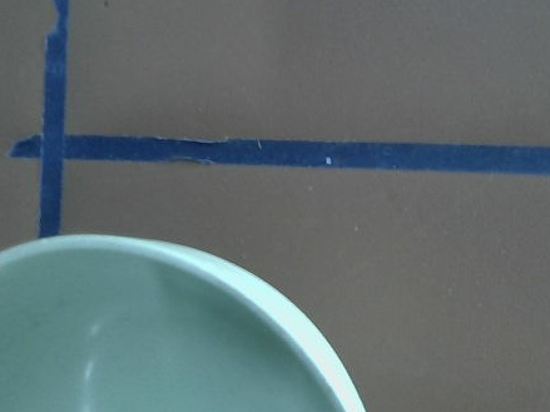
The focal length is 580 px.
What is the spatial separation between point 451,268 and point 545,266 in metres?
0.03

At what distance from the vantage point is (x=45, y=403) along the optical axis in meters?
0.20

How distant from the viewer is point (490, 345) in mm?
205

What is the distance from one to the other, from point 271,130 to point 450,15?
79mm

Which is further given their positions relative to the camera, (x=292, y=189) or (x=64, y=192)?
(x=64, y=192)

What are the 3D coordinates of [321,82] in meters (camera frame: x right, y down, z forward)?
(0.017, -0.047, 0.215)

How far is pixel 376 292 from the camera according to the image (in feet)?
0.70

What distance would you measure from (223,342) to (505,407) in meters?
0.10

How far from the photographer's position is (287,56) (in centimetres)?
21.8

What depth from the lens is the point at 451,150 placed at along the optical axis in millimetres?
205

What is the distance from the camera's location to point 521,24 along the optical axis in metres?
0.20

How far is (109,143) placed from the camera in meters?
0.24

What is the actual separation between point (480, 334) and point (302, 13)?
0.14 meters

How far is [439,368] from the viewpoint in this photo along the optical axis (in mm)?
210

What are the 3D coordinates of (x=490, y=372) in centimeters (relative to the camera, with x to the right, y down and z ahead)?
(7.7, 6.0, 20.6)

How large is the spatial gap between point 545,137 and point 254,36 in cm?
11.4

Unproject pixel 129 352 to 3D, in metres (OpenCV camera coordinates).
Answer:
(-0.048, 0.048, 0.200)

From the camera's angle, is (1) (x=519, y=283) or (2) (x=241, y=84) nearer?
(1) (x=519, y=283)

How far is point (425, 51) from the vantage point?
0.21m
